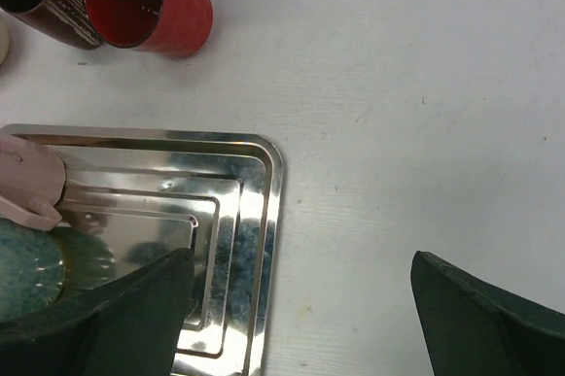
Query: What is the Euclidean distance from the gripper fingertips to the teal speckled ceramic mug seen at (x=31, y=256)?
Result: About 32.2 centimeters.
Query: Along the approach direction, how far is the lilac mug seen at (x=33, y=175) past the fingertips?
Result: About 18.5 centimeters.
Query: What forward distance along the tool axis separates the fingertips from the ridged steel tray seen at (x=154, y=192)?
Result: About 18.5 centimeters.
